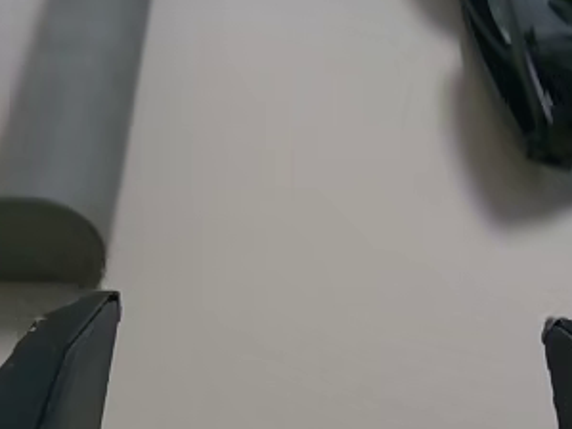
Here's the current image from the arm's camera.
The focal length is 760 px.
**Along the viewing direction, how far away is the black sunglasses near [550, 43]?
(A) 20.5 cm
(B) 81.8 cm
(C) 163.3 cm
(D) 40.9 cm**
(A)

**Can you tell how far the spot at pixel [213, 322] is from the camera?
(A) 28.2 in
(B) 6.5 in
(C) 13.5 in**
(B)

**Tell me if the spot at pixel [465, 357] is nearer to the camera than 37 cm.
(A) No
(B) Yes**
(B)

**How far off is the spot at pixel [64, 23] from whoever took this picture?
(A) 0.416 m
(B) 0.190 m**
(B)

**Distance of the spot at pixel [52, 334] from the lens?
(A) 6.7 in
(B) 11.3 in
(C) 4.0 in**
(C)

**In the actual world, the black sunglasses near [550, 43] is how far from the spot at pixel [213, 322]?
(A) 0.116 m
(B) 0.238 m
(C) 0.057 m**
(A)

